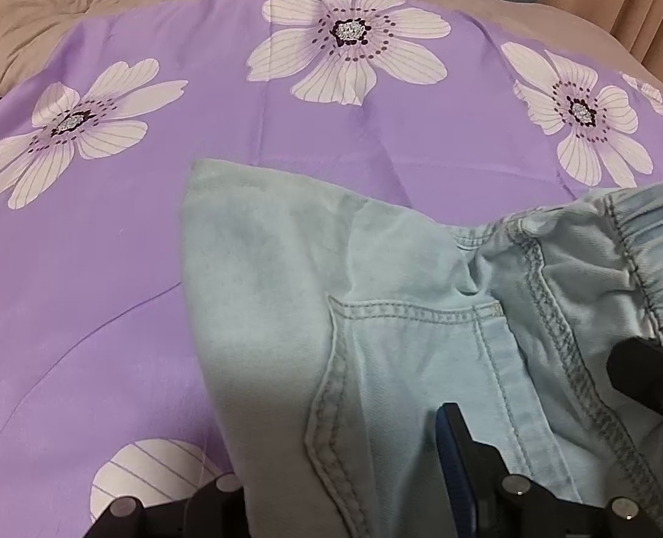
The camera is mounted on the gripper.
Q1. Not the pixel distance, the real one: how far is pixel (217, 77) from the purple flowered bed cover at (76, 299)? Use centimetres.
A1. Straight line: 28.0 centimeters.

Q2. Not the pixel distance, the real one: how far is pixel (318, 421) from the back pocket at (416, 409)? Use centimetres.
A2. Straight line: 4.1 centimeters.

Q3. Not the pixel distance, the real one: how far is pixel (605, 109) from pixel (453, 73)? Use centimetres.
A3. Straight line: 21.8 centimeters.

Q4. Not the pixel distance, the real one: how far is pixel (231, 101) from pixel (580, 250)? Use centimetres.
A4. Straight line: 30.6 centimeters.

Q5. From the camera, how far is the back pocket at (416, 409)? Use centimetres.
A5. Estimated at 11.1 centimeters.

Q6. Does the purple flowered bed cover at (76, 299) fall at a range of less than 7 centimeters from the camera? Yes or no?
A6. No

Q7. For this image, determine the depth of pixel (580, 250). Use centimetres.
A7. About 12.7 centimeters from the camera.

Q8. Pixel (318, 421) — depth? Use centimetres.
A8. Somewhere near 8.4 centimeters.

